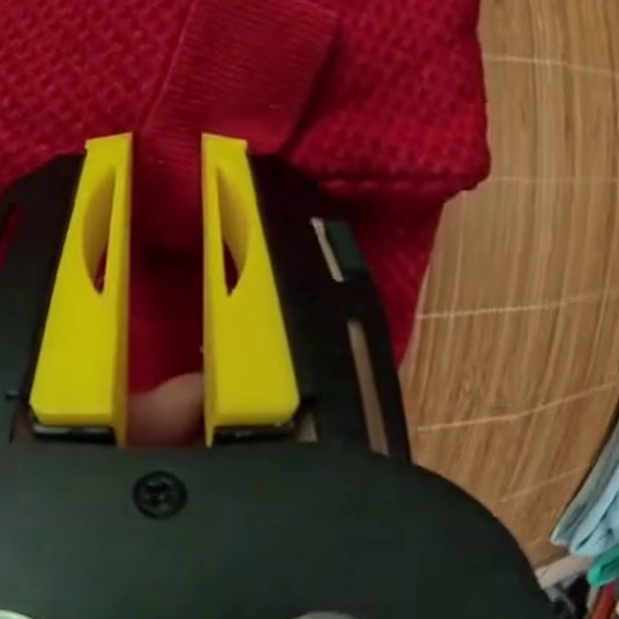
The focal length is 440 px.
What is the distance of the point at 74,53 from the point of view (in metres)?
0.124

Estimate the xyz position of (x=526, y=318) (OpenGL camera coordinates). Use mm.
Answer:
(122, -12, -242)

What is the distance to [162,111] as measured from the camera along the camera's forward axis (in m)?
0.140

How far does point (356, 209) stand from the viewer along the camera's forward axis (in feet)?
0.586

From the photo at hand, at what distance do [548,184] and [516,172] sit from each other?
2.3 centimetres

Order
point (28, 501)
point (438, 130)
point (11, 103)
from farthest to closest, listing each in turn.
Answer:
point (438, 130)
point (11, 103)
point (28, 501)

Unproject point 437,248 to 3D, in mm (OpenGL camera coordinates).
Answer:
(63, 27, -216)

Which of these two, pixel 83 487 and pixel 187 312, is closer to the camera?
pixel 83 487

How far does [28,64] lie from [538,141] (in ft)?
0.813

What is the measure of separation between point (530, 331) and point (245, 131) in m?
0.195

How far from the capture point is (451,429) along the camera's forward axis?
257mm

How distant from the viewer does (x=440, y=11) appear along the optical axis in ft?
0.485

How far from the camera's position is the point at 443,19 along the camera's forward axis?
0.488 ft

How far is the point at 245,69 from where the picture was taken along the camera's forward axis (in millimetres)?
145

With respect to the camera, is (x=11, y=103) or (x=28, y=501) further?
(x=11, y=103)

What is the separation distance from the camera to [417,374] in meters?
0.238

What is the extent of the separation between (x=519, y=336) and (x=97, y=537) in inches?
9.58

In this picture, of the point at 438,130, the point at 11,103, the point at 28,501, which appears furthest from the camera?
the point at 438,130

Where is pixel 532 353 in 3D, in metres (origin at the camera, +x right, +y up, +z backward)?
(0.130, -0.032, -0.252)

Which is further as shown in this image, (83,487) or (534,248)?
(534,248)

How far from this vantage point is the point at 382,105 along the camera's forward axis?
6.36 inches

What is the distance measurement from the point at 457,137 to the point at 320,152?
0.057m

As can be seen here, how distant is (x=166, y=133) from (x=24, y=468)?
130 millimetres
